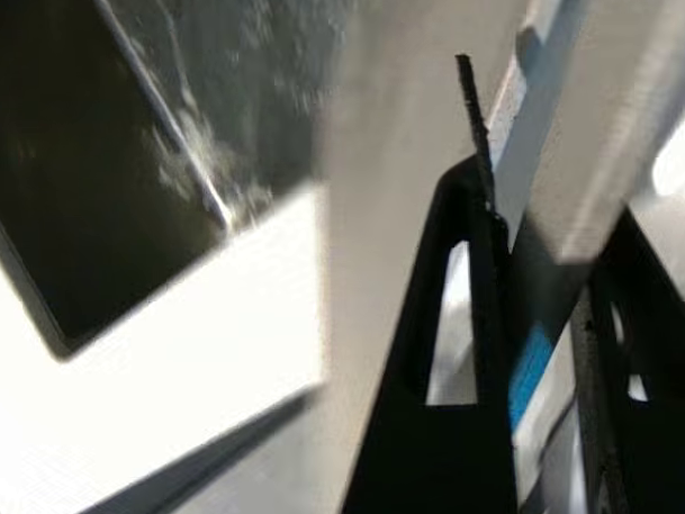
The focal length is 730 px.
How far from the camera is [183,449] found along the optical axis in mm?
526

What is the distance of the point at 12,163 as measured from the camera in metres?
0.688

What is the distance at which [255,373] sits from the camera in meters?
0.468

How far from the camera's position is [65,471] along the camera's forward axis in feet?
2.072

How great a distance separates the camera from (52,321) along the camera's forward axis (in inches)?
25.53

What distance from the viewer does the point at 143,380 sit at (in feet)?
1.784

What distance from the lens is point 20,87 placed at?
28.45 inches

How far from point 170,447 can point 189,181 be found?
0.348m

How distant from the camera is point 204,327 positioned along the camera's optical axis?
0.487 m

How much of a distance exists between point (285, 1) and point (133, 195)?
0.799ft

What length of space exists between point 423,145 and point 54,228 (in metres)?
0.434

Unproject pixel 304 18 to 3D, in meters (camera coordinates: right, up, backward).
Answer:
(-0.037, 0.231, -0.702)

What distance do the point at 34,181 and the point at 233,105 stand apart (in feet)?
0.657

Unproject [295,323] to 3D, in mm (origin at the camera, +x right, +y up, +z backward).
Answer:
(-27, -39, -441)

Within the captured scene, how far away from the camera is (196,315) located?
491 mm

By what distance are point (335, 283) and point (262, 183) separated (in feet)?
1.228

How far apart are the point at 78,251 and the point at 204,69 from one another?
231 millimetres

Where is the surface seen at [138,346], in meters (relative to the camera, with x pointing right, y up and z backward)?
(-0.140, -0.062, -0.539)
